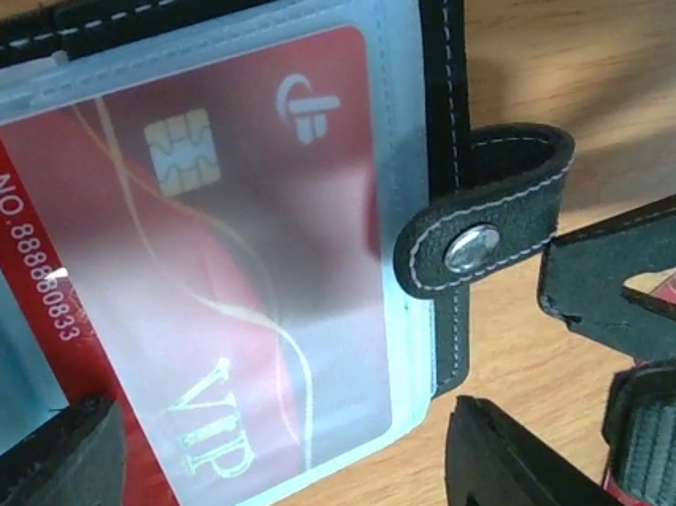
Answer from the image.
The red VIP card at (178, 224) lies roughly 1.4 inches from the fingertips.
